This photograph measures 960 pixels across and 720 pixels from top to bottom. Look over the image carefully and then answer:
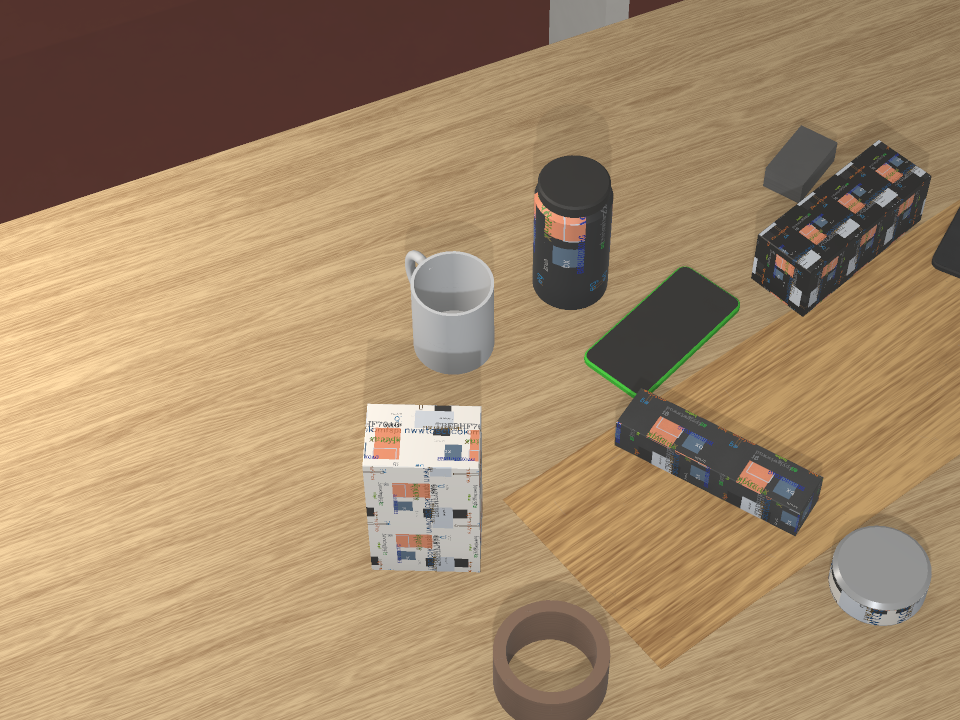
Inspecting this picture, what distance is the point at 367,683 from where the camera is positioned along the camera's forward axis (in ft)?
5.71

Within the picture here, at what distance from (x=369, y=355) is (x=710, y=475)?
1.148ft

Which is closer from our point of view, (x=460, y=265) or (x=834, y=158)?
(x=460, y=265)

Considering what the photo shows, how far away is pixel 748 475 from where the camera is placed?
5.967ft

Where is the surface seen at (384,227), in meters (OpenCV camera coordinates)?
(-0.095, -0.132, 2.047)

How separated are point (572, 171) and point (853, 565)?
440 millimetres

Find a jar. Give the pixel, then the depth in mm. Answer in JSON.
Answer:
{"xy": [572, 232], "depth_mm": 1883}

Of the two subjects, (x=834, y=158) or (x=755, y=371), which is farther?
(x=834, y=158)

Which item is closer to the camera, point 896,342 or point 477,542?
point 477,542

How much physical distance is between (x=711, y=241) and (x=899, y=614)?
1.494ft

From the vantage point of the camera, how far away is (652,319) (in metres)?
1.96

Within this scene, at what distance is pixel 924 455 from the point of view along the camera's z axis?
1877 mm

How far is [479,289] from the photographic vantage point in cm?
193.6

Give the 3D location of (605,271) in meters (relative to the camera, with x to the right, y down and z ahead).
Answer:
(0.120, -0.085, 1.958)

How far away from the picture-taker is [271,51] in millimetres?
3410

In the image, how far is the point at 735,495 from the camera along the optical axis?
183.1 centimetres

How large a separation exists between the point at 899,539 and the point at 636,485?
0.24 m

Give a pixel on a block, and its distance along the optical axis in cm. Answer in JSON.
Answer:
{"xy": [800, 164], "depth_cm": 205.8}

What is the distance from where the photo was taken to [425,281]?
1.93 meters
